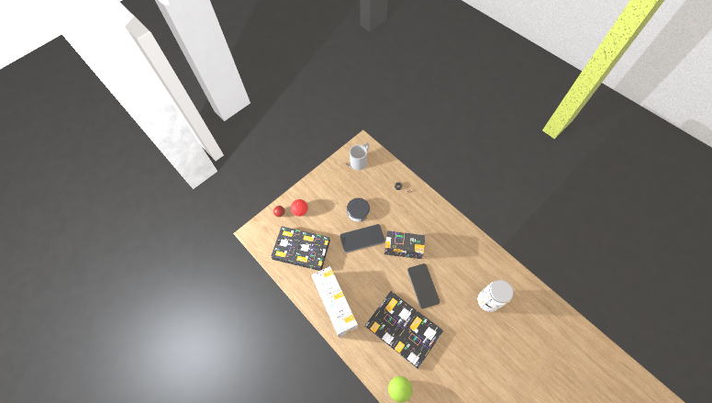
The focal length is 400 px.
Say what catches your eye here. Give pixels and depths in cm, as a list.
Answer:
- mug [359,153]: 156.6 cm
- box [335,301]: 126.0 cm
- phone [361,238]: 142.6 cm
- can [358,209]: 144.6 cm

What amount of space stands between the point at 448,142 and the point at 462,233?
137.7 centimetres

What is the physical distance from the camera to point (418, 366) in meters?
1.228

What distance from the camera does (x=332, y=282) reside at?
4.223 ft

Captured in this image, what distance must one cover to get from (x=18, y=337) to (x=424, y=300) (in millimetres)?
2313

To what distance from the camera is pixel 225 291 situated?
89.69 inches

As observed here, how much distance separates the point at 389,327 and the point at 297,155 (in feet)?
5.383

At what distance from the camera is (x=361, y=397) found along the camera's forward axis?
6.646 ft

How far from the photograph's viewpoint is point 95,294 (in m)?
2.286

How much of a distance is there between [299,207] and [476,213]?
140.2 centimetres

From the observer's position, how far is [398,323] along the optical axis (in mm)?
1285

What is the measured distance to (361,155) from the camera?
1.572 metres

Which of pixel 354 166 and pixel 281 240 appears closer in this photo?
pixel 281 240

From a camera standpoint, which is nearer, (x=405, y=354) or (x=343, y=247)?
(x=405, y=354)

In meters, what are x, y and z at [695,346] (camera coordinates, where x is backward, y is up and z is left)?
(-2.102, -0.765, -1.788)

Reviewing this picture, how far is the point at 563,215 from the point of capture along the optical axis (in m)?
2.442

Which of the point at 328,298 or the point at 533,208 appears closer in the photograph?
the point at 328,298

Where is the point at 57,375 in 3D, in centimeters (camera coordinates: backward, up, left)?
(-209.9, -92.9, 159.2)
